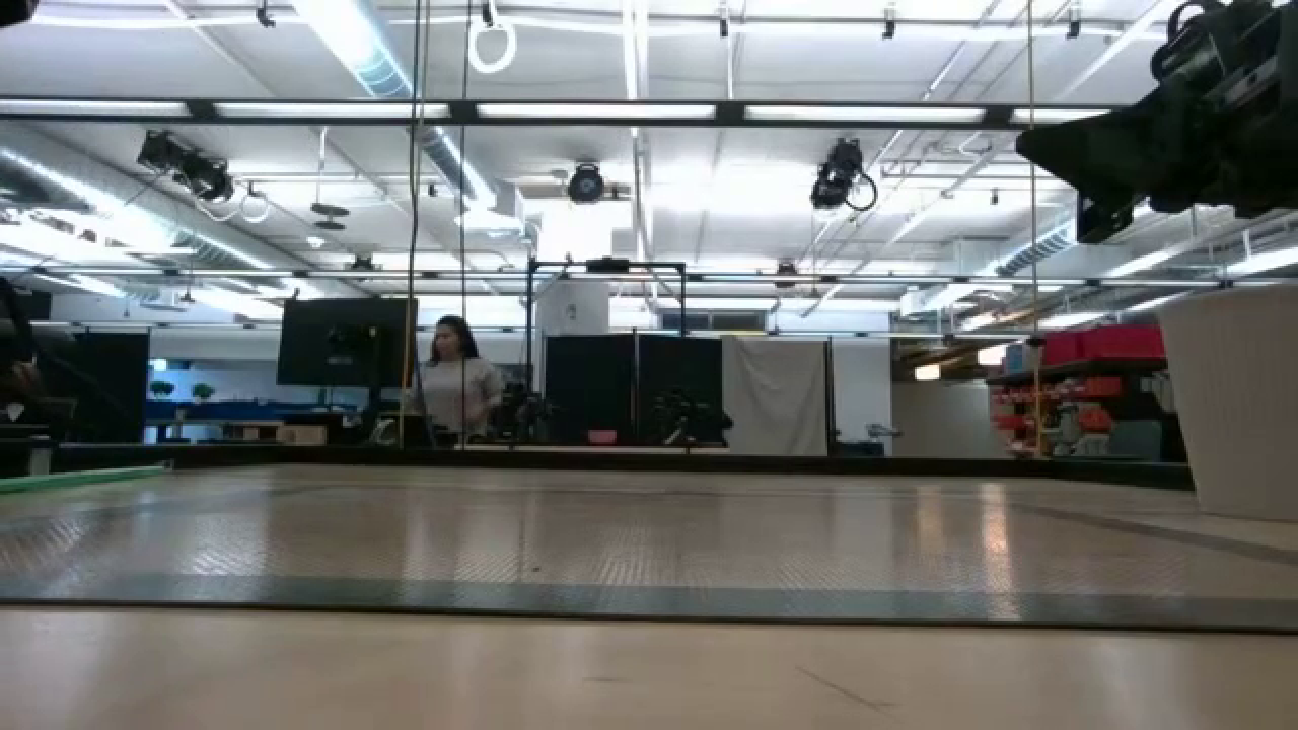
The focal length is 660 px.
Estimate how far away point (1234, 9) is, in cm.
37.4
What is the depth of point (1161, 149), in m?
0.370
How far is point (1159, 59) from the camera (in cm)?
42.3
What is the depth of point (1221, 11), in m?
0.380
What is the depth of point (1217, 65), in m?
0.380
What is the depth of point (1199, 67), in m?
0.393
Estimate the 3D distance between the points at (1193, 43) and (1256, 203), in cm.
10.2
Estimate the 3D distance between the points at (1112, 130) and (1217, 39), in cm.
7.3
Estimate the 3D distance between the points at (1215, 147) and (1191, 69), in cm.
7.6
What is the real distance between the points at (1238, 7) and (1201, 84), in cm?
4.1
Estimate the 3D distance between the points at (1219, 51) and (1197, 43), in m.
0.019
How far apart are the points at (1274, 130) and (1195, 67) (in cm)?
11.5
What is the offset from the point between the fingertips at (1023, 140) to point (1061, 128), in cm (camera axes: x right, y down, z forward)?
1.6, -0.3, -1.2
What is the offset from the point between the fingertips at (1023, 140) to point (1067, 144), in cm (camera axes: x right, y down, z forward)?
1.8, 0.7, -1.5
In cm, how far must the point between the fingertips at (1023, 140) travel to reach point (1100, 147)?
4.1
